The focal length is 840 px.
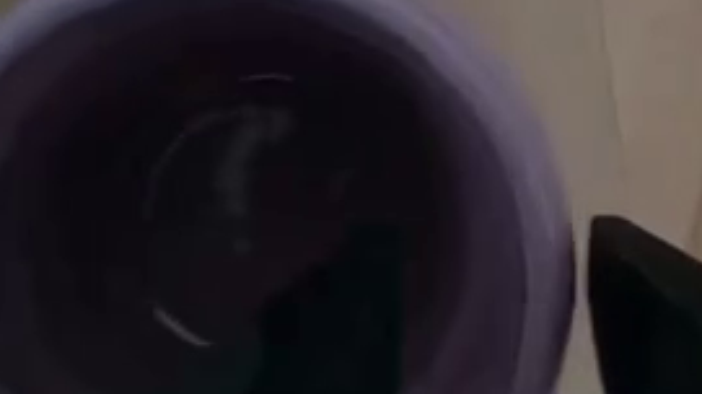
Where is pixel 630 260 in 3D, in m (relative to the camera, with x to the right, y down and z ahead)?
(0.030, 0.007, 0.089)

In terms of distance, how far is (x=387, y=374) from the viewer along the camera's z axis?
89 mm

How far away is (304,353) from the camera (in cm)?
7.1

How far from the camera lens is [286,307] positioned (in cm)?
8.1

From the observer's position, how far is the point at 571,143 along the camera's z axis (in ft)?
0.666

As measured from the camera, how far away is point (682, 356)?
0.249 ft

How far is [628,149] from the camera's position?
0.352 metres

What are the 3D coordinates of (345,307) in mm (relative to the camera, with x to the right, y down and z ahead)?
(0, 10, 80)

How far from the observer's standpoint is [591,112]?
0.665 ft

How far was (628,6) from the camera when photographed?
13.64 inches

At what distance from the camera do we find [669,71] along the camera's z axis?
1.148ft

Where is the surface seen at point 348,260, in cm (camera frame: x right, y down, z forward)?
(0.0, 0.7, 9.1)
